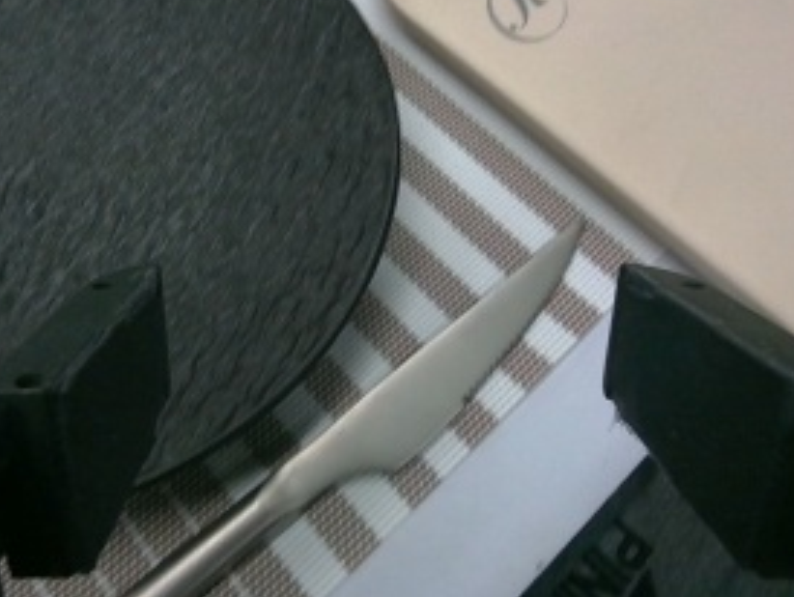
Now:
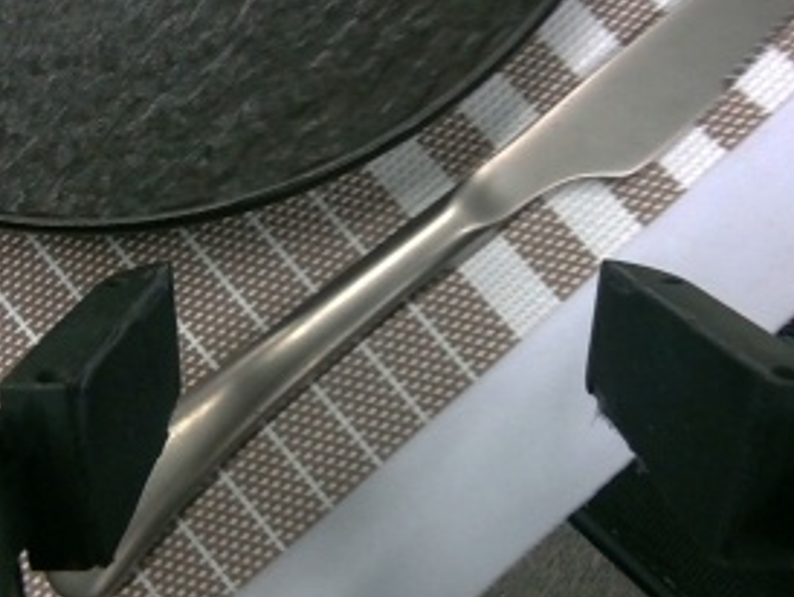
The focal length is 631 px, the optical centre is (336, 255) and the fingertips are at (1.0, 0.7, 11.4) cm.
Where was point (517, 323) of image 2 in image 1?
[314, 591]
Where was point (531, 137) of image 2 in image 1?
[326, 439]
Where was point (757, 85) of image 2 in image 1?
[490, 398]
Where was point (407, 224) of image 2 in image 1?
[230, 508]
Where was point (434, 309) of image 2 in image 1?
[250, 580]
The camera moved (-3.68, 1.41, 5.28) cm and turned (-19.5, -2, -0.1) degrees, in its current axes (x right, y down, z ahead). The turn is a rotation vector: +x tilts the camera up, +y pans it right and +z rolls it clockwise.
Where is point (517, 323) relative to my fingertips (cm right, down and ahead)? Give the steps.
In image 1: (314, 591)
Lens distortion: small
With the camera's turn undone = (314, 591) rotated by (19.5, 2, 0.1) degrees = (337, 350)
Shift in x = 337 - 517 = -180 px
Pixels from centre = 337 - 336 = 1 px
Depth = (focal length * move right - pixels from centre * move ahead) / shift = (631 * (-3.68) - 1 * 5.28) / (-180) = (-2322.08 - 5.28) / (-180) = -2327.36 / (-180) = 12.9 cm
Right of the camera = (x - centre x) * depth / focal length = (517 - 336) * 12.9 / 631 = 3.7 cm
Down from the camera = (y - centre y) * depth / focal length = (323 - 255) * 12.9 / 631 = 1.4 cm
From the fingertips = (right, down, depth) - fingertips = (3.7, 1.4, 12.9) - (1.0, 0.7, 11.4) = (2.7, 0.7, 1.5) cm
Between the fingers? maybe
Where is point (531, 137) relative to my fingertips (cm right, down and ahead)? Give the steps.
In image 1: (326, 439)
Lens distortion: small
With the camera's turn undone = (326, 439) rotated by (19.5, 2, 0.1) degrees = (348, 219)
Shift in x = 348 - 531 = -183 px
Pixels from centre = 348 - 336 = 12 px
Depth = (focal length * move right - pixels from centre * move ahead) / shift = (631 * (-3.68) - 12 * 5.28) / (-183) = (-2322.08 - 63.36) / (-183) = -2385.44 / (-183) = 13.0 cm
Right of the camera = (x - centre x) * depth / focal length = (531 - 336) * 13.0 / 631 = 4.0 cm
Down from the camera = (y - centre y) * depth / focal length = (137 - 255) * 13.0 / 631 = -2.4 cm
From the fingertips = (right, down, depth) - fingertips = (4.0, -2.4, 13.0) - (1.0, 0.7, 11.4) = (3.0, -3.1, 1.6) cm
Between the fingers? no
